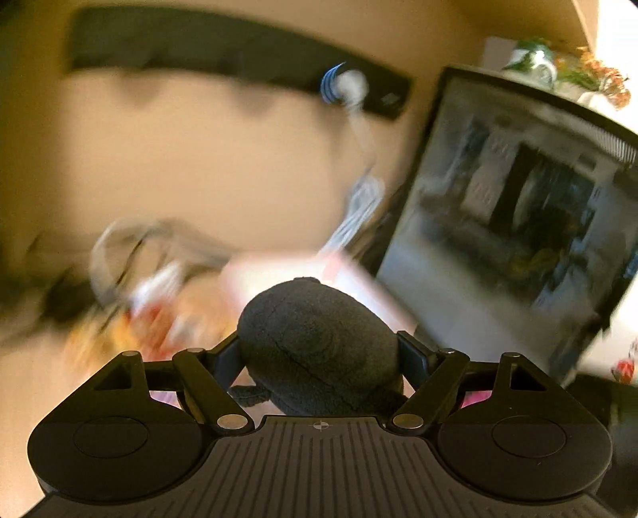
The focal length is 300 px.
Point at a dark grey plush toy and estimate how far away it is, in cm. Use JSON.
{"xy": [319, 343], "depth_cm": 11.3}
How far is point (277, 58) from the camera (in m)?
0.33
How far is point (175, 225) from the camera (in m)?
0.40
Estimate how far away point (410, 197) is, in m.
0.47
